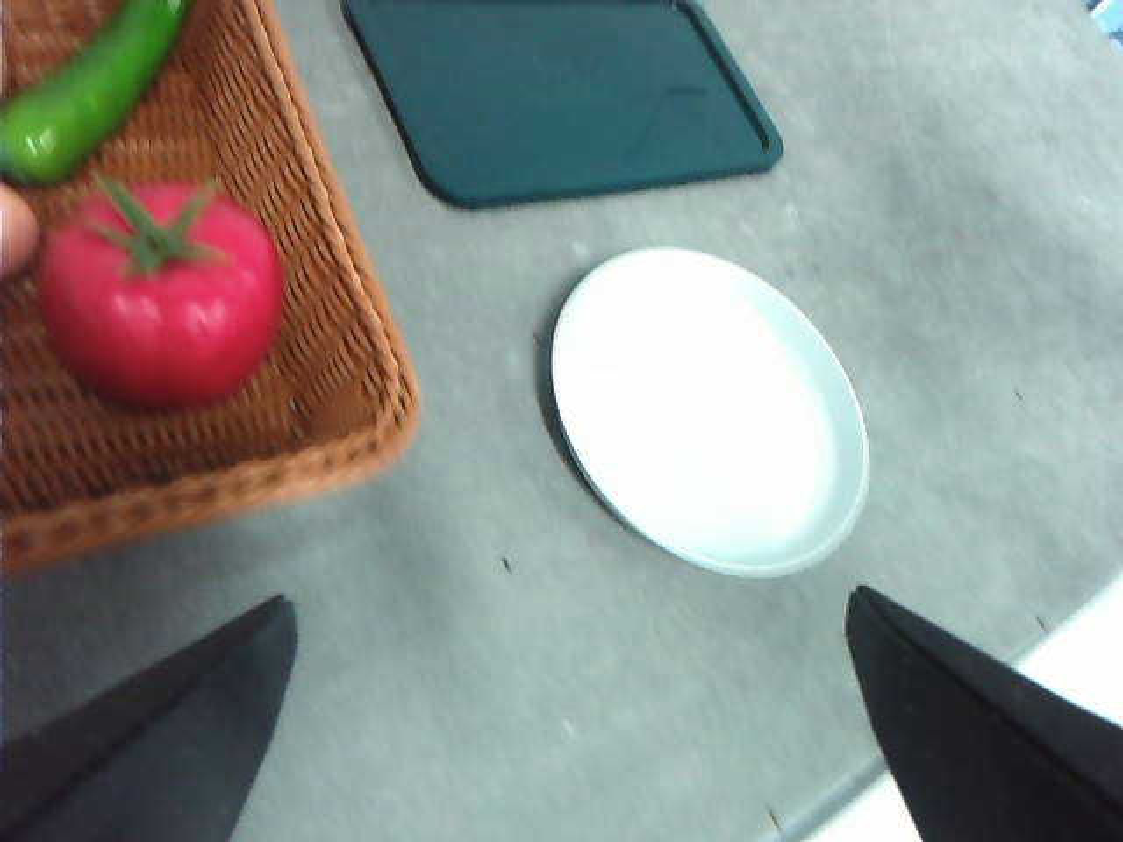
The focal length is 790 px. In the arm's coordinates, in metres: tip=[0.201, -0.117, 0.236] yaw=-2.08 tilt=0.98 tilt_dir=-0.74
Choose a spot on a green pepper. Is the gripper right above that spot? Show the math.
Green pepper: pixel (88, 88)
Spot straight below the gripper: (388, 808)
Gap right in the picture: about -0.166 m
Gap up in the picture: about 0.254 m
Picture right, in the arm's axes = (cos(yaw), sin(yaw)) = (cos(-2.08), sin(-2.08)) = (-0.487, -0.873)
Picture up, in the arm's axes = (-sin(yaw), cos(yaw)) = (0.873, -0.487)
Move = gap right * picture right + gap up * picture up = -0.166 * (-0.487, -0.873) + 0.254 * (0.873, -0.487) = (0.303, 0.021) m
Target = tip + move = (0.201, -0.117) + (0.303, 0.021) = (0.504, -0.096) m
Distance to move = sqrt(0.303^2 + 0.021^2) = 0.304 m
Lined up (within 0.02 m)? 0.304 >= 0.02, so no
